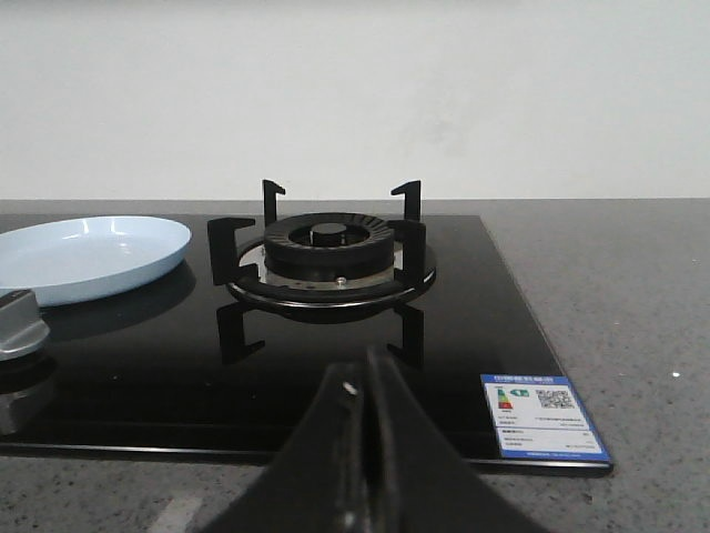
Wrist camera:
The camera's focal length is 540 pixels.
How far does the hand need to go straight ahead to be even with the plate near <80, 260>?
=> Around 35.8 centimeters.
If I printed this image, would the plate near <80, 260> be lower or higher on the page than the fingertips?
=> Higher.
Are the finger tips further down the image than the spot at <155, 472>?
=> No.
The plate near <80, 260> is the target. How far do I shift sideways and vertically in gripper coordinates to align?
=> 24.8 centimeters left, 10.7 centimeters down.
